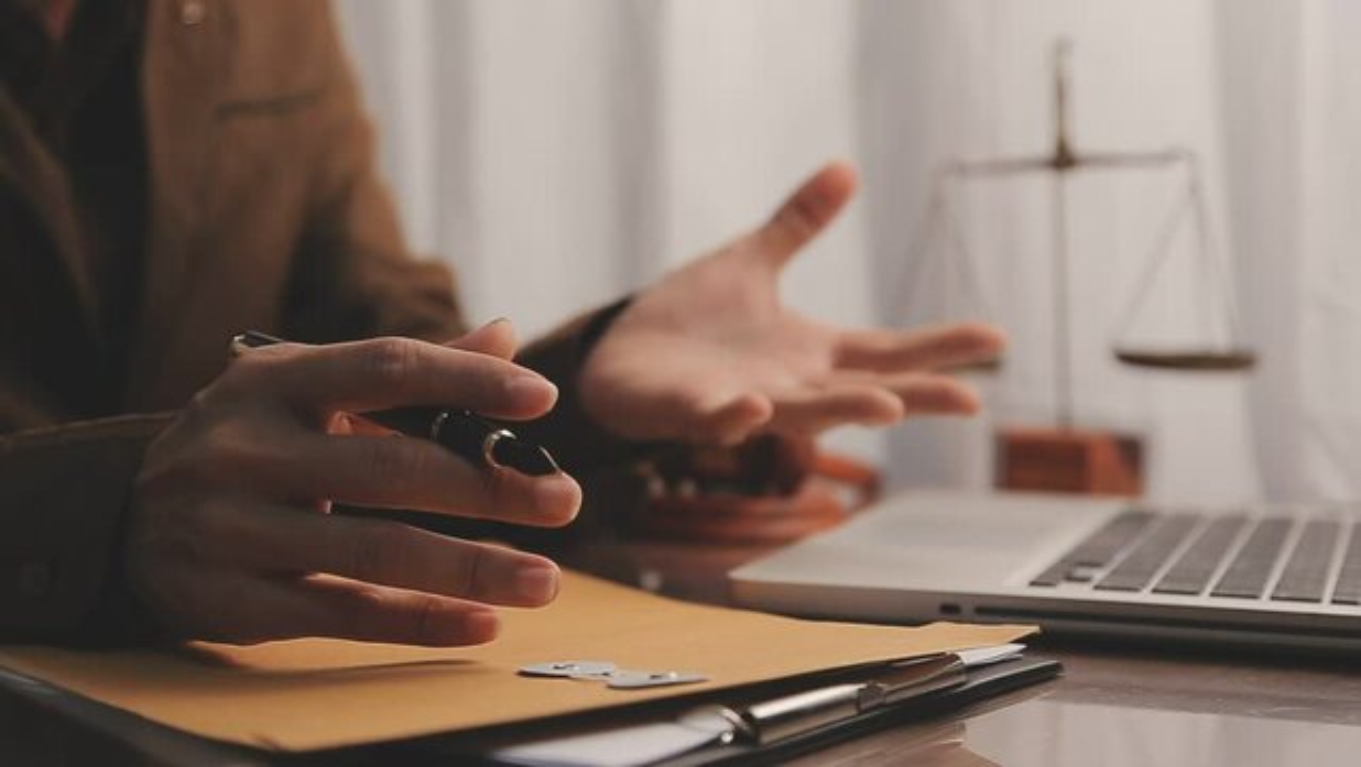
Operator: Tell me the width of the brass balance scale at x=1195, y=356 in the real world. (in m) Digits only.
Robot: 0.25
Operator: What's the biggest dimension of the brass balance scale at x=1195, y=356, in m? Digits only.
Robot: 0.35
